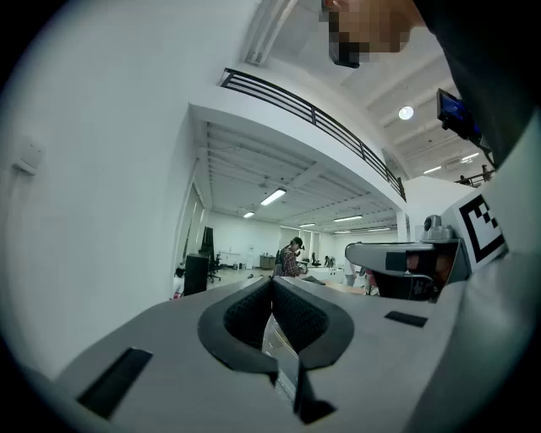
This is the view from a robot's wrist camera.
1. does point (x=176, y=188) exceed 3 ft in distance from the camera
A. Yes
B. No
A. Yes
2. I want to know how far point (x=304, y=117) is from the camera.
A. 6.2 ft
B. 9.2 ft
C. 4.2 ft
A. 6.2 ft
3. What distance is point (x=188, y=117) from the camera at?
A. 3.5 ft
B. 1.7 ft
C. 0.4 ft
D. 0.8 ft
A. 3.5 ft
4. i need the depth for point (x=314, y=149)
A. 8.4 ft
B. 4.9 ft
B. 4.9 ft
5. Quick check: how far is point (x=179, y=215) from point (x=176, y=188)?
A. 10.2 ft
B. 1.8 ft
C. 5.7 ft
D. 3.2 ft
B. 1.8 ft
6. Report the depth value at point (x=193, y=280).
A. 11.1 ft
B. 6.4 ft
B. 6.4 ft
